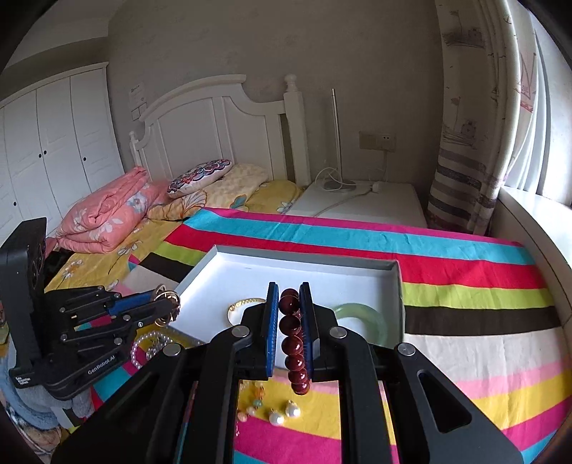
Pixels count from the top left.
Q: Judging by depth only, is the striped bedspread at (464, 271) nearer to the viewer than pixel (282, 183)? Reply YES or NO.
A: YES
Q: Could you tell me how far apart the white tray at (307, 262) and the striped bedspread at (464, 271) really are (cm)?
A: 25
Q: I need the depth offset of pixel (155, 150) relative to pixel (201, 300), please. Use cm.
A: 108
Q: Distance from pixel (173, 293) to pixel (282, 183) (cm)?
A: 94
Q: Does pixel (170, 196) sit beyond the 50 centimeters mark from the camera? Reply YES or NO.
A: YES
